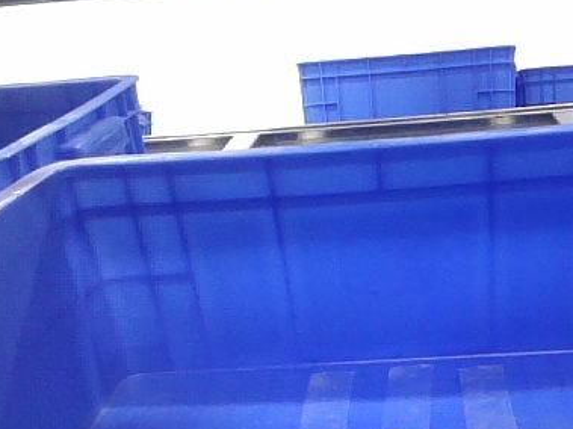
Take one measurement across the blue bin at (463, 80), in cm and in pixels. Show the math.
Actual size ≈ 42.9 cm
Opposite edges: (302, 94), (514, 76)
Apparent size = √((514 - 302)² + (94 - 76)²) = 213 px
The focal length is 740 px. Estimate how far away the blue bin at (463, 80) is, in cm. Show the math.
Distance from the camera = focal length × actual size / apparent size = 740 × 42.9 / 213 = 149.0 cm
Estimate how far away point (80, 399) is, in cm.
48.2
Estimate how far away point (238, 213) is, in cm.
48.6
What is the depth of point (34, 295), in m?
0.44
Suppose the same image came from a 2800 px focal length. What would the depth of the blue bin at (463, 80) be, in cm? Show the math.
Distance from the camera = focal length × actual size / apparent size = 2800 × 42.9 / 213 = 563.9 cm
